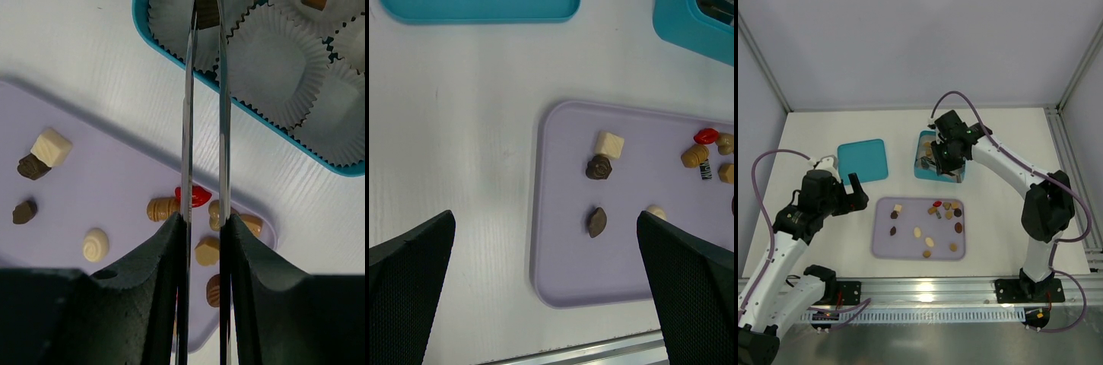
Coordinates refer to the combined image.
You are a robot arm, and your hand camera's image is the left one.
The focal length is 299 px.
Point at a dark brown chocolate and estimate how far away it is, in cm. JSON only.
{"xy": [208, 12], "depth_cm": 17.4}
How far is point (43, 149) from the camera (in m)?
0.264
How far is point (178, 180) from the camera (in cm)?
27.3
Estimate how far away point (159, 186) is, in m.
0.278
